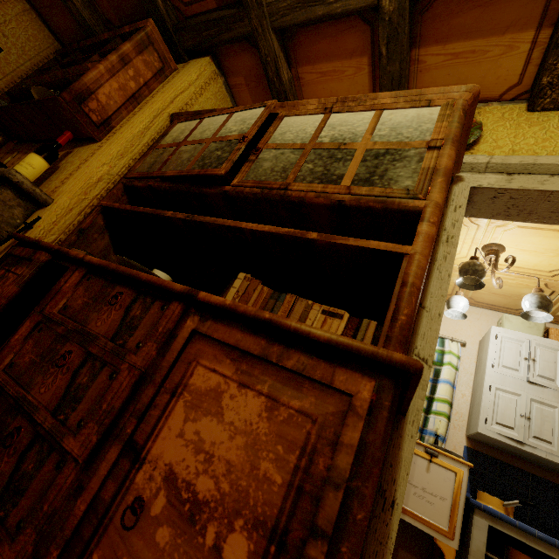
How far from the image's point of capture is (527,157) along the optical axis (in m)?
1.38

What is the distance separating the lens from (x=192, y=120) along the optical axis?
186 centimetres

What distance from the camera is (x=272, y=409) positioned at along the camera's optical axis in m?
0.61

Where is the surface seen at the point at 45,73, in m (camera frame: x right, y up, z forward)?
(-1.94, 1.71, 2.32)

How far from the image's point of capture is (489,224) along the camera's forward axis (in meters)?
2.52

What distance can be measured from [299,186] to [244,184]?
29 centimetres

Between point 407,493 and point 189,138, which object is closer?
point 189,138

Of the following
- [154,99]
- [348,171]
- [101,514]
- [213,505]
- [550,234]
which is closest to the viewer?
[213,505]

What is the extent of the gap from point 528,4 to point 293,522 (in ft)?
7.68

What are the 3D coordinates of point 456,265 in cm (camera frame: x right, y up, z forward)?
(199, 15, 315)

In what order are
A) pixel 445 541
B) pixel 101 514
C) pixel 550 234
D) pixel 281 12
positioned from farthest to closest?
pixel 550 234
pixel 445 541
pixel 281 12
pixel 101 514

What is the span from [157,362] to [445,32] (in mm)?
2236

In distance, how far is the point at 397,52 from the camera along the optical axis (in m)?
1.66

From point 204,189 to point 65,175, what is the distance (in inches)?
42.0

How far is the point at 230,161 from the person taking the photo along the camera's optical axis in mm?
1342

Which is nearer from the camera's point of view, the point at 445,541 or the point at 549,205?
the point at 549,205

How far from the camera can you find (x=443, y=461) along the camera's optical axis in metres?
2.44

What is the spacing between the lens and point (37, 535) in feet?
2.04

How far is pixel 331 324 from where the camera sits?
3.33ft

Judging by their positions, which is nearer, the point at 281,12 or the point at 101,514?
the point at 101,514

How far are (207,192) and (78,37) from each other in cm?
276

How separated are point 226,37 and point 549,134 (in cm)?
213

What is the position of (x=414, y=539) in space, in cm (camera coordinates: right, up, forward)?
(130, -251, 270)
